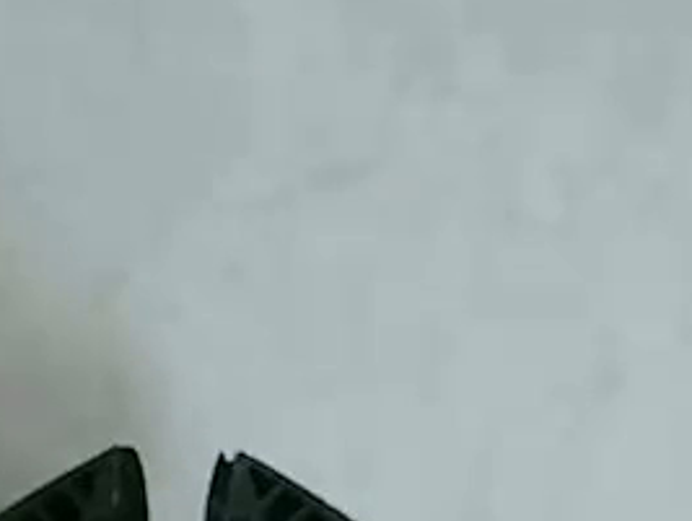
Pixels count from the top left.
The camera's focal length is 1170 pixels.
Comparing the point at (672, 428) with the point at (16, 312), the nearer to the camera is the point at (16, 312).
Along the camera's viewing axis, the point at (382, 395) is 16.7 cm out.
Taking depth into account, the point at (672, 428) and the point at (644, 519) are 1.4 cm apart.
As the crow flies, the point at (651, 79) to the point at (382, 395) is 6.3 cm.
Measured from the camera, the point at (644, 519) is 17.7 cm away.
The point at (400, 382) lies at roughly 16.7 cm from the camera.
